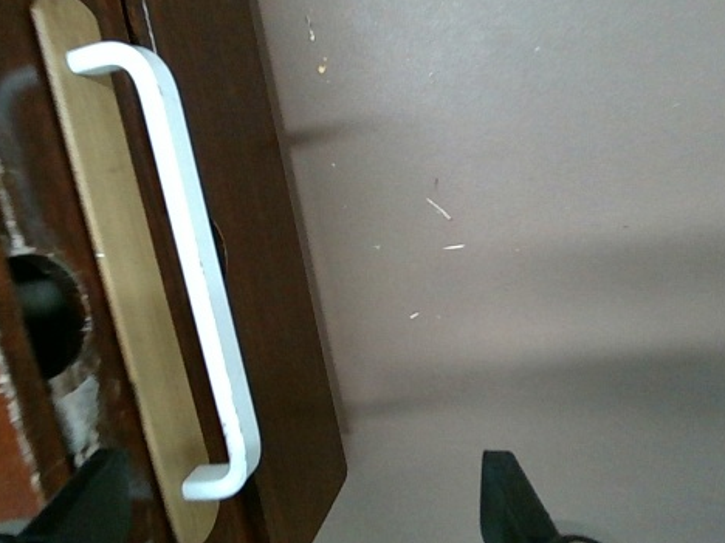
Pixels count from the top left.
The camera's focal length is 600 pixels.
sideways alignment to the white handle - left by 0.036m
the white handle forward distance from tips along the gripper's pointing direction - 0.046m
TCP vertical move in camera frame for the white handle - down
